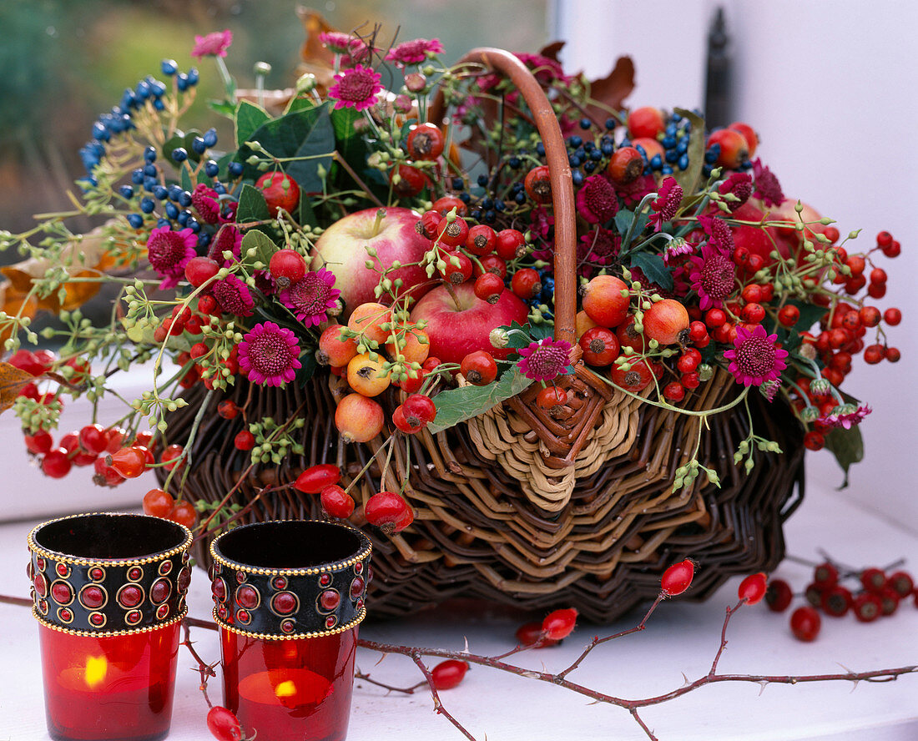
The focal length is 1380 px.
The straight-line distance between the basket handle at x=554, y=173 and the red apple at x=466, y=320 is 0.088 m.
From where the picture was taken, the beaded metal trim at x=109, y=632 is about 0.647 m away.
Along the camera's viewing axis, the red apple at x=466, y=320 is 0.709 m out.
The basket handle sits 0.705 m from the camera.
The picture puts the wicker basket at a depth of 0.693 m.
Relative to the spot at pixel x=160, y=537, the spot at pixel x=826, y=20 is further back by 0.324 m.
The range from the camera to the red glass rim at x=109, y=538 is 0.702 m.
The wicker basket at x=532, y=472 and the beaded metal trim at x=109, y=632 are 0.218 m apart.
